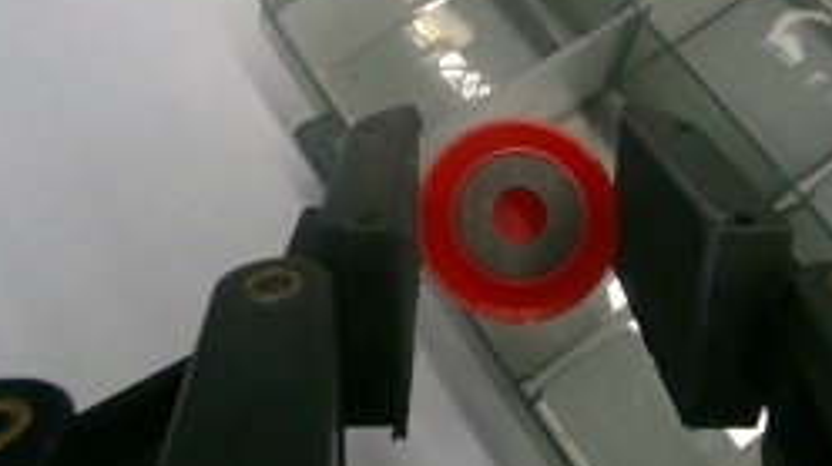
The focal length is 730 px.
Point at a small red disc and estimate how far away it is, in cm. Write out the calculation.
Location: (518, 196)
Opposite edges: (518, 122), (518, 323)
Size in pixels = 323 - 122 = 201 px
Real size ≈ 2.4 cm
Distance from the camera = focal length · real size / size in pixels = 730 · 2.4 / 201 = 8.7 cm
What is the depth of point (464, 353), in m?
0.169
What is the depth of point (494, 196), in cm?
8.9
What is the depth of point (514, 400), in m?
0.127
